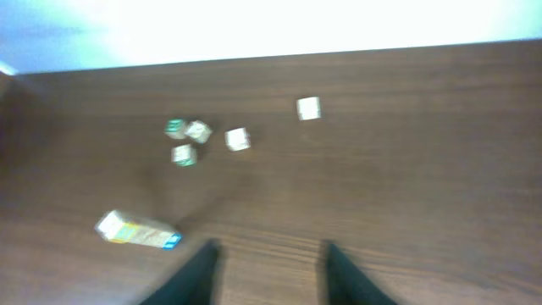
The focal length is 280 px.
Measured from the fingertips, the block at x=238, y=138 is 43.0 centimetres away.
